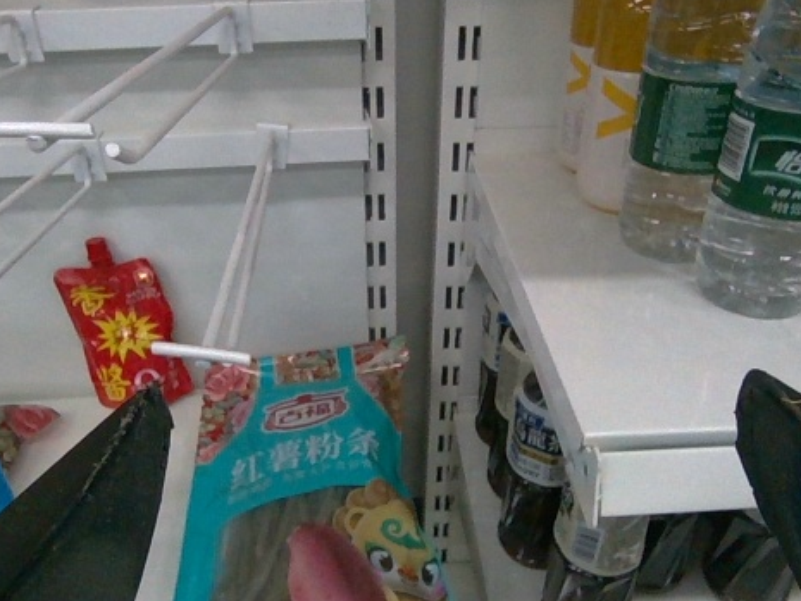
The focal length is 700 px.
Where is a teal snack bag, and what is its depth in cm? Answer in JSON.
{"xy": [310, 562], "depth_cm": 46.3}
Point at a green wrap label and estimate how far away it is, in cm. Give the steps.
Position in the image: (786, 162)
Opposite edges: (780, 219), (797, 114)
Apparent size = √((797 − 780)² + (219 − 114)²) = 106 px
Physical size ≈ 5.3 cm
Depth = focal length × physical size / apparent size = 700 × 5.3 / 106 = 35.0 cm
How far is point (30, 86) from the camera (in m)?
0.525
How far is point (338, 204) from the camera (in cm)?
61.5
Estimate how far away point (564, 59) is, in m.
0.562
